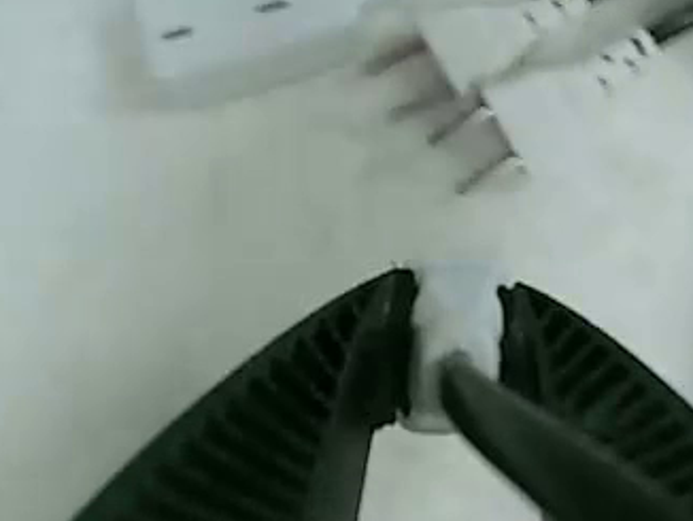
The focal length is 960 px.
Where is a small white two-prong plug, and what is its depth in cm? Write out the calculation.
Location: (538, 111)
Edges: (535, 68), (571, 173)
Size in the image = sqrt((571 - 535)**2 + (173 - 68)**2) = 111 px
True size ~ 2.6 cm
Depth = focal length * true size / size in the image = 960 * 2.6 / 111 = 22.5 cm
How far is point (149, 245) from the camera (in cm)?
22.3
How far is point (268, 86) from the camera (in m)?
0.232
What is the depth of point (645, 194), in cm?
21.8
